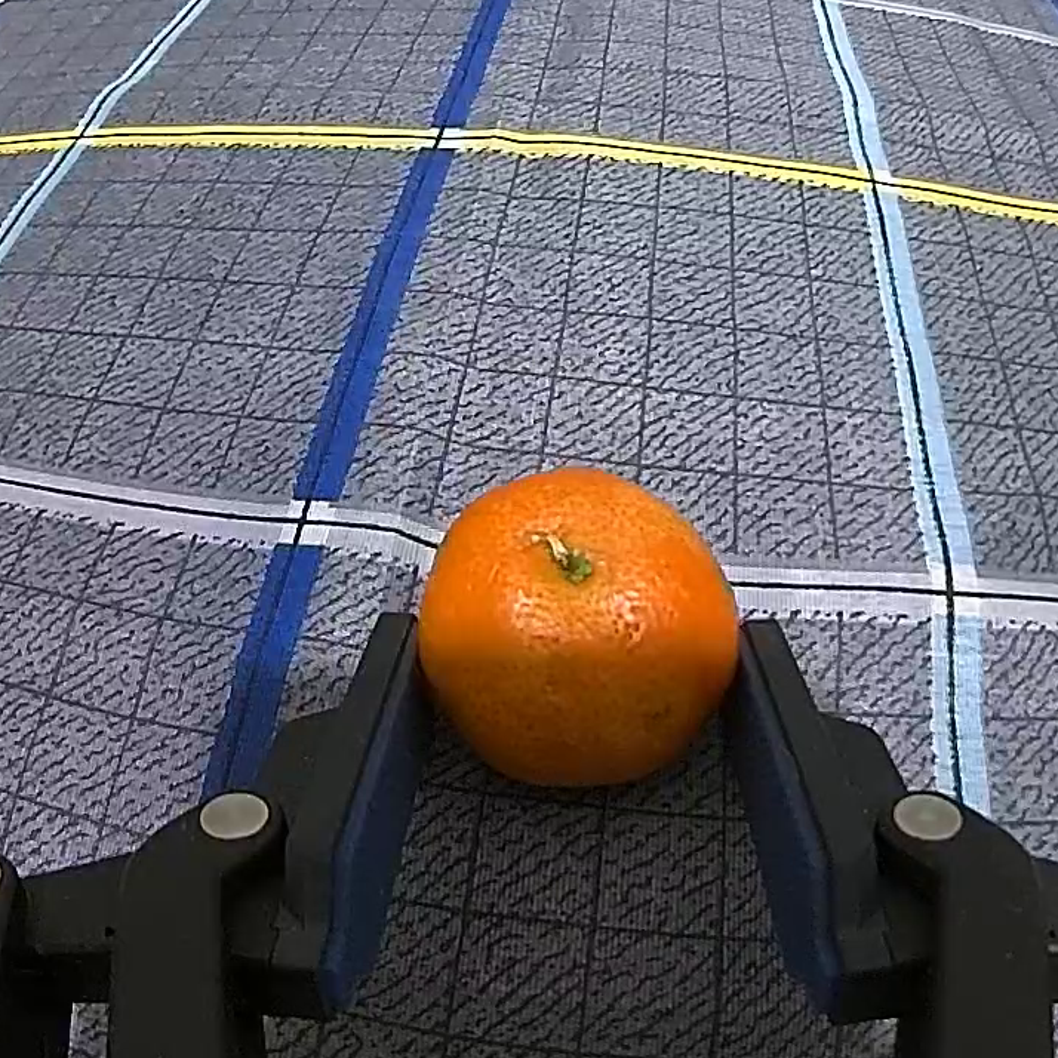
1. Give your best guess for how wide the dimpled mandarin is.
3.9 centimeters.
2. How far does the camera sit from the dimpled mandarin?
9.9 centimeters.
